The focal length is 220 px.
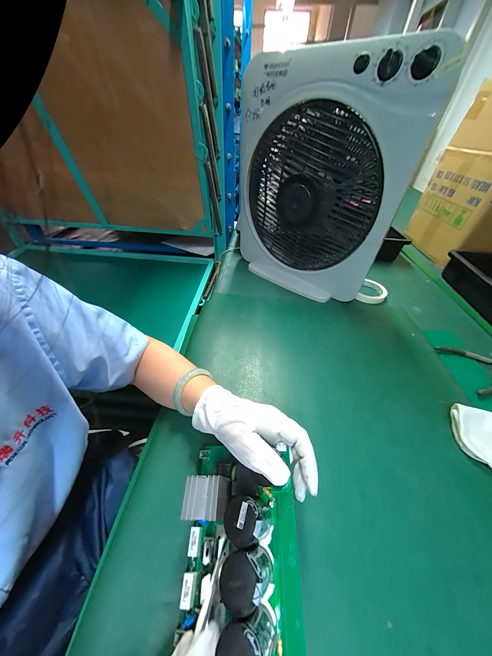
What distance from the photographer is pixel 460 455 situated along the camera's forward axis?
1.042 ft

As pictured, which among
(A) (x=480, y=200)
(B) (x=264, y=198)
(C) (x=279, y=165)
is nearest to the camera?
(C) (x=279, y=165)

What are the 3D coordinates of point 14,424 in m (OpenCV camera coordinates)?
(-0.213, 0.089, 0.202)

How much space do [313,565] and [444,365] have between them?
41.9 centimetres

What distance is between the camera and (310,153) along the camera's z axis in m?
0.42

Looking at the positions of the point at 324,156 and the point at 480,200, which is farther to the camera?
the point at 480,200

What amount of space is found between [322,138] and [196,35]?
39.7 cm

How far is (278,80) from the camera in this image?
391 millimetres

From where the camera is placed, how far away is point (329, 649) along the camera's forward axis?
0.19 m

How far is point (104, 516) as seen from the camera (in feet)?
1.07

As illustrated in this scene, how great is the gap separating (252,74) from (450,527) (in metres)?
0.78

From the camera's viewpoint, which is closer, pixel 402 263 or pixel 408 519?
pixel 408 519

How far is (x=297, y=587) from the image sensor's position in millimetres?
195

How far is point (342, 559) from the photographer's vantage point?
9.30 inches

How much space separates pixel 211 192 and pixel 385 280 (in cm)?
62.2

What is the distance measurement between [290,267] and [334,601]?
58.4 centimetres

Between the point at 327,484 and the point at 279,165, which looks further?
the point at 279,165

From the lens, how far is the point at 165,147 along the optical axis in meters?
0.64

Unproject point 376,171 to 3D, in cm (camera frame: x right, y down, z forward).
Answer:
(23.4, -28.1, 39.3)

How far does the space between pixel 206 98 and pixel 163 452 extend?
793 millimetres

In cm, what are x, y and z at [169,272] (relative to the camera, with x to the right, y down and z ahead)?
(-34.4, -25.0, 98.4)

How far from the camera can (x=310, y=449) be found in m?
0.23

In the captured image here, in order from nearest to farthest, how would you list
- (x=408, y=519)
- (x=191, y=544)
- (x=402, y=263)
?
(x=191, y=544)
(x=408, y=519)
(x=402, y=263)
